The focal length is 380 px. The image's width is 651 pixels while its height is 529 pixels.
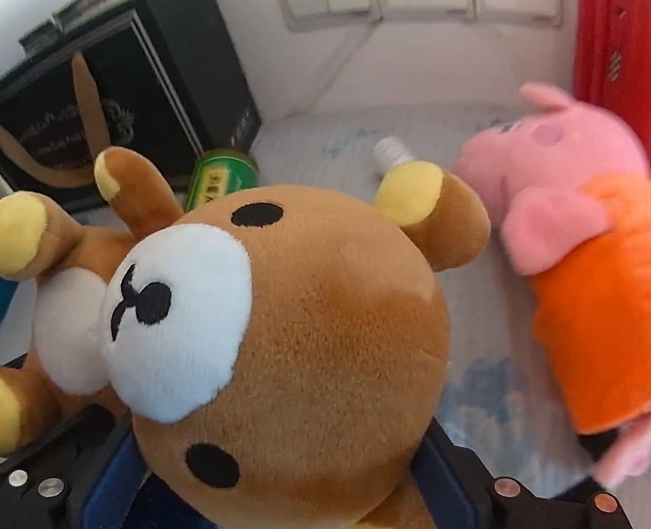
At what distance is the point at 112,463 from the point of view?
0.223 feet

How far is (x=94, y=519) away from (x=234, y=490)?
0.035 m

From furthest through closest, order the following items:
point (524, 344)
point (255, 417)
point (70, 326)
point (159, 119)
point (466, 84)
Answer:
point (466, 84)
point (159, 119)
point (524, 344)
point (70, 326)
point (255, 417)

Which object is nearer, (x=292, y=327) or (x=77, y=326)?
(x=292, y=327)

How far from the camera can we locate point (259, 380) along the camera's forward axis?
7.4 centimetres

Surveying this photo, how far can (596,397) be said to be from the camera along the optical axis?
11.0cm

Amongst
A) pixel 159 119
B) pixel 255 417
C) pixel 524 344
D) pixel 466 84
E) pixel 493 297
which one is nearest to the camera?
pixel 255 417

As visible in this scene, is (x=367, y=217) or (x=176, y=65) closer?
(x=367, y=217)

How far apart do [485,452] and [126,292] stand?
0.165 m

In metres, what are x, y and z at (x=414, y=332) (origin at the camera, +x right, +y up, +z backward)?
(0.020, -0.015, -0.082)

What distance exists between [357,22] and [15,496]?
382 mm

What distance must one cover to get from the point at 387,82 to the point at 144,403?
1.171 feet

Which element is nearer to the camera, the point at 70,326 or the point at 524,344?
the point at 70,326

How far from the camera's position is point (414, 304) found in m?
0.083

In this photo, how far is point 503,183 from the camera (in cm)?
17.3

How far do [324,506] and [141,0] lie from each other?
0.979 ft

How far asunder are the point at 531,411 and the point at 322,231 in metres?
0.151

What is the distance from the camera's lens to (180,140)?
281 mm

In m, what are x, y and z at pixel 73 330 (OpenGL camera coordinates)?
(-0.084, -0.021, -0.105)

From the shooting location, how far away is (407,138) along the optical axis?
12.46 inches

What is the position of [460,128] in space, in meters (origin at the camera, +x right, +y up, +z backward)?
(0.126, 0.126, -0.316)

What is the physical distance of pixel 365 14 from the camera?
28.8cm

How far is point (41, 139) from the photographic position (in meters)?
0.268
